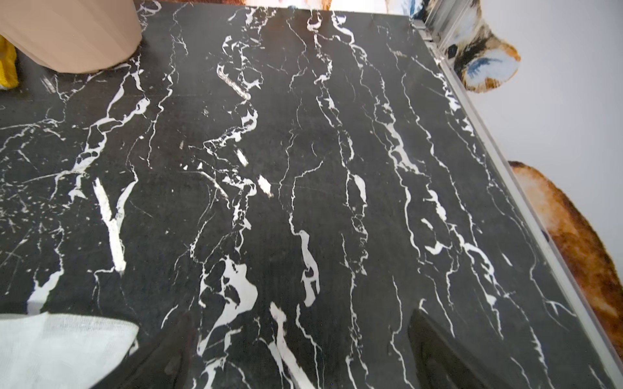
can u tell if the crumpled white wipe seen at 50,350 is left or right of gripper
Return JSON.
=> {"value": "left"}
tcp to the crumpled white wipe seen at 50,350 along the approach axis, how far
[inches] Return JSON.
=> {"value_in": 0.5}
